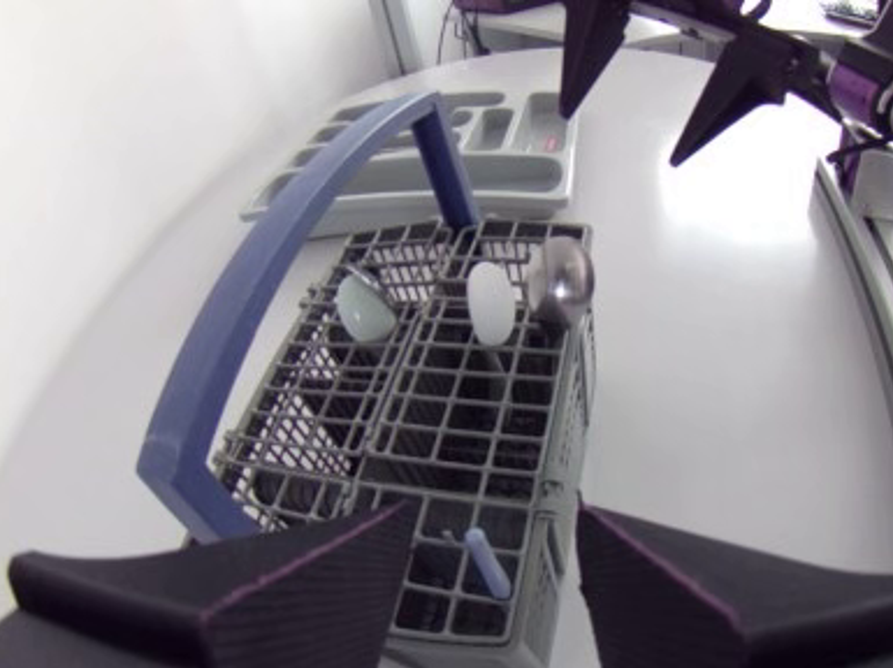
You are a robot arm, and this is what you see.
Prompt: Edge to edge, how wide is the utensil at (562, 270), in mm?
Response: 26 mm

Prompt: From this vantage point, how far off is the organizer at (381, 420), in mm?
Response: 208 mm

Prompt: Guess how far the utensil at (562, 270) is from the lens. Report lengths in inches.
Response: 8.0 in

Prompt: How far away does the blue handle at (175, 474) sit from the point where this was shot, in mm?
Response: 104 mm

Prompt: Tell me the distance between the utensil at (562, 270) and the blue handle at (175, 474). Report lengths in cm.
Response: 15.4 cm

